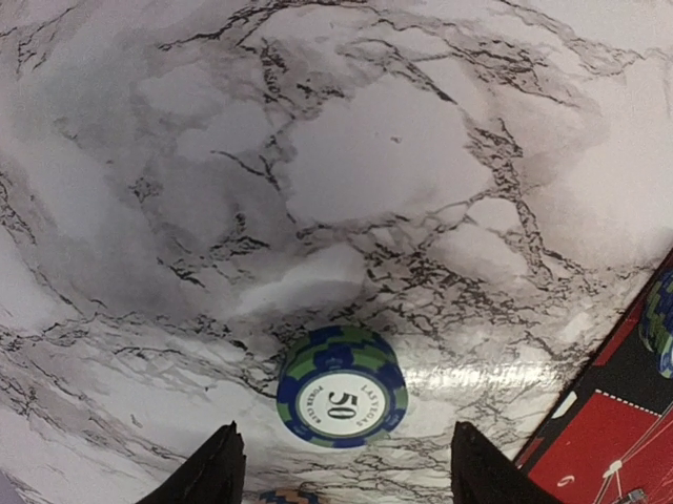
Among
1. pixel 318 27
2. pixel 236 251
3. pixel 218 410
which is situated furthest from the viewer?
pixel 218 410

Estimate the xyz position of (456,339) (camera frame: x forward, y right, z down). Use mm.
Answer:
(114, 38, 27)

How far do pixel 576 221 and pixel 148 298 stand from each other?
0.14m

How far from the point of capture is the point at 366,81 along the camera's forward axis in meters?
0.09

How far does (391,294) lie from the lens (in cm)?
10.7

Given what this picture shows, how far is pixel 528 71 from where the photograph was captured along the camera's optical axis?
0.280 feet

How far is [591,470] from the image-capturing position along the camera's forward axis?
0.15 metres

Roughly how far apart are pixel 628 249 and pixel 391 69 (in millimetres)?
109

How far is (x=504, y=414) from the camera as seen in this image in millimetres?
128

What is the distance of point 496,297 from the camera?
109 mm

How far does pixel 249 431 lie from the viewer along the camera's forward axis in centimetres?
12.5

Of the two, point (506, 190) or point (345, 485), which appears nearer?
point (506, 190)

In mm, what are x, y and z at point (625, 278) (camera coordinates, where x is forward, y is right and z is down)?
(110, 111, 8)

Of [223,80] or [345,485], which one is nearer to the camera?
[223,80]

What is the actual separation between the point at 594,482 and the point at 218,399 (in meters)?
0.23

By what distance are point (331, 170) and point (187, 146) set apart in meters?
0.04

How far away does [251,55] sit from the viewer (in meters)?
0.08

